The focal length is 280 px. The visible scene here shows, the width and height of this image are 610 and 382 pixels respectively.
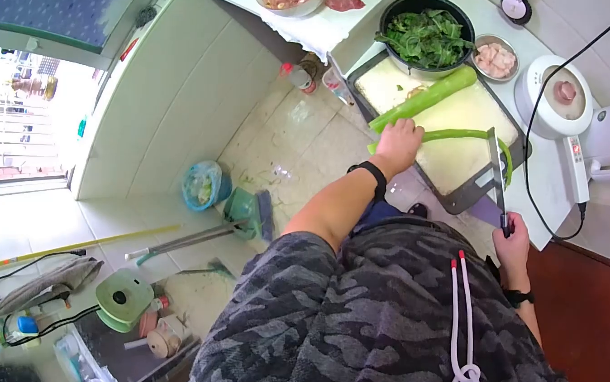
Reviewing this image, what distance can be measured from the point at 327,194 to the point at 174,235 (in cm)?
100.5

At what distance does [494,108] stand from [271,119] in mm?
1151

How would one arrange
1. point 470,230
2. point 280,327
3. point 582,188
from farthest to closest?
1. point 470,230
2. point 582,188
3. point 280,327

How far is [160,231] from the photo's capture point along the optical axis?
1077 mm

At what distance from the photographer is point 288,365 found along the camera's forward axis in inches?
6.83

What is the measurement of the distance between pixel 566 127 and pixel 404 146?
0.391 m

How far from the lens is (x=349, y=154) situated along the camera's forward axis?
1.400 metres

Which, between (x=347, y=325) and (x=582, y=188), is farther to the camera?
(x=582, y=188)

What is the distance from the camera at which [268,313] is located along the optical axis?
223mm

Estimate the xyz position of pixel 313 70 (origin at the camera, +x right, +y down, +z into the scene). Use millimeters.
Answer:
(31, -638, 1375)

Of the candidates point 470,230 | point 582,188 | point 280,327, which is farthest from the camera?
point 470,230

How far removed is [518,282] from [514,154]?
0.305 metres

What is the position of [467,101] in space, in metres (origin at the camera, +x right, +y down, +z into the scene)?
(0.374, -0.222, 0.553)

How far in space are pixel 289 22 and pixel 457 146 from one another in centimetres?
49.5

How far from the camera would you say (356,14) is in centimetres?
49.5

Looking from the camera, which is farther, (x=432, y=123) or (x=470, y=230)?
(x=470, y=230)

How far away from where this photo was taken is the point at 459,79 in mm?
523

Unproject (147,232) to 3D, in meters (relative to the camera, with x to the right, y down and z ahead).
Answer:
(-0.638, 0.148, 0.980)

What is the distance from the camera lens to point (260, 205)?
141.5 centimetres

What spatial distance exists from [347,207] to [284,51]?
1166 mm

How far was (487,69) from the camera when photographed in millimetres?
518

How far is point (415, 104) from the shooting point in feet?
1.849

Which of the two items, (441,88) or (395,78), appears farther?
(395,78)
